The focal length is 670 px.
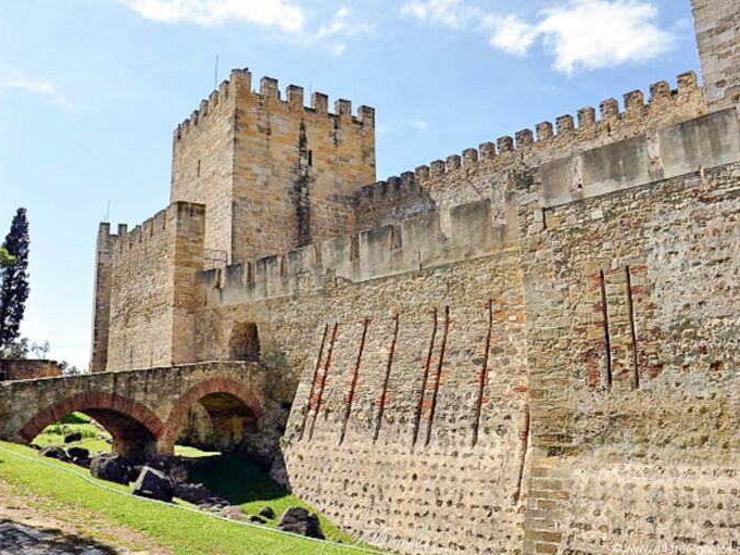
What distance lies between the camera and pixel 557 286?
31.2 feet

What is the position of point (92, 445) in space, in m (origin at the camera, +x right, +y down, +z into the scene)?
(-7.53, 4.58, 18.28)

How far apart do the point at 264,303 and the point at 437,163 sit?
25.6 ft

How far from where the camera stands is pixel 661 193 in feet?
29.0

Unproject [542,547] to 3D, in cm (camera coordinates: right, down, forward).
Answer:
(212, 333, 828)

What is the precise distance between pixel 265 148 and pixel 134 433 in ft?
32.1

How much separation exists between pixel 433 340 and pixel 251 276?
6.90m

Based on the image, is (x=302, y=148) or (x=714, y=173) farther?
(x=302, y=148)

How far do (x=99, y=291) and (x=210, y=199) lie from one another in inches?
308

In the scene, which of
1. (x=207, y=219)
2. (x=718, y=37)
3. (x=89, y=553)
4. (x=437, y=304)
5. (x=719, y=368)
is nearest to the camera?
(x=89, y=553)

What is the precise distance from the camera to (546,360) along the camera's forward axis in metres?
9.39

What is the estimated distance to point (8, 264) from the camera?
84.9 ft

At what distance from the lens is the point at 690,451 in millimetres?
7890

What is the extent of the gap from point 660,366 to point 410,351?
504 centimetres

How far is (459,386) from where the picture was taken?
11330mm

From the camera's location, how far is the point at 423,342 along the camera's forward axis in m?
12.4

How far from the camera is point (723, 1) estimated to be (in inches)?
399

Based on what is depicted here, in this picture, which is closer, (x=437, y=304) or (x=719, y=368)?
(x=719, y=368)

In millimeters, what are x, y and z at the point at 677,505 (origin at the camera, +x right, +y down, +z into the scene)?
(3495, 2594, 7652)

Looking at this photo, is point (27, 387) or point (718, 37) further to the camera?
point (27, 387)

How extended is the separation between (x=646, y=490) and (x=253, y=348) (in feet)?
39.0

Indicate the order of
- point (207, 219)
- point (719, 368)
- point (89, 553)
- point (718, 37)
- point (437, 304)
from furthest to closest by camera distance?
point (207, 219) → point (437, 304) → point (718, 37) → point (719, 368) → point (89, 553)

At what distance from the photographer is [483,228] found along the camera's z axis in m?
12.0
